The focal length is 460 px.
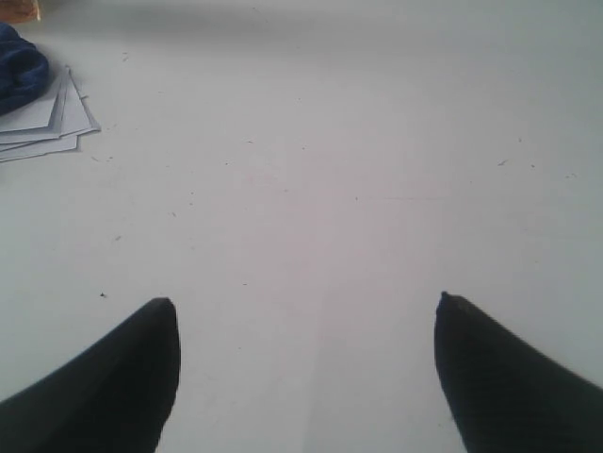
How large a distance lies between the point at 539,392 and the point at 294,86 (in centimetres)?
38.8

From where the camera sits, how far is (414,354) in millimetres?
239

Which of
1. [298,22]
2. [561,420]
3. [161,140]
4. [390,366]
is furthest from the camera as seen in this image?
[298,22]

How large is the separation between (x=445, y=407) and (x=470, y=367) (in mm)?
141

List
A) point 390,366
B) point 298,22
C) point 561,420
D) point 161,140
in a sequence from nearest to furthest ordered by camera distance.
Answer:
point 561,420, point 390,366, point 161,140, point 298,22

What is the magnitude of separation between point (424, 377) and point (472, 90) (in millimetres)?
307

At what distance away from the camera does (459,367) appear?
0.342 feet

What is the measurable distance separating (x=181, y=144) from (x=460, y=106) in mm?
250

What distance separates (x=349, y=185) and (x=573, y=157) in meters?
0.190

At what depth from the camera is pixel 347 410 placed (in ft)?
0.710

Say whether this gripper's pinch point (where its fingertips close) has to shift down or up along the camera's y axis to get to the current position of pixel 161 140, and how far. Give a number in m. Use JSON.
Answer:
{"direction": "up", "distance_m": 0.082}

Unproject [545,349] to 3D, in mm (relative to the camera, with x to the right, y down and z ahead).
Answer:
(129, 76, 246)

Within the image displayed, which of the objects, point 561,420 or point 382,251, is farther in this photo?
point 382,251

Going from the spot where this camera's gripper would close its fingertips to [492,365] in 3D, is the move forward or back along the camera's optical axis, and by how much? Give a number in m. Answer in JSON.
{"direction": "back", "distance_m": 0.031}

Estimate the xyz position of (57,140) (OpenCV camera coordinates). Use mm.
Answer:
(-181, -49, 351)

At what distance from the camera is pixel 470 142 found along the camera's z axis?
0.383 meters

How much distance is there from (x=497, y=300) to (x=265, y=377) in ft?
0.456

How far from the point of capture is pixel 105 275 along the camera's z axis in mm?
264

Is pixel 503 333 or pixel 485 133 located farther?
pixel 485 133

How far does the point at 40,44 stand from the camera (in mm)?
460

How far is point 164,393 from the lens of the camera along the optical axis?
0.355 feet

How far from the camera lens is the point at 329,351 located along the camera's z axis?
238 millimetres

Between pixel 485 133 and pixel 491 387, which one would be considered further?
pixel 485 133

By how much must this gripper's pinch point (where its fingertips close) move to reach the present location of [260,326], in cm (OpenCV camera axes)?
(-2.3, 3.2, 12.6)

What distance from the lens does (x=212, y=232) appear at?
29.3cm

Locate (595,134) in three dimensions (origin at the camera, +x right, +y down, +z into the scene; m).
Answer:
(0.253, -0.061, 0.401)

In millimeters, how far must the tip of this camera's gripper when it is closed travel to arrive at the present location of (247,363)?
123
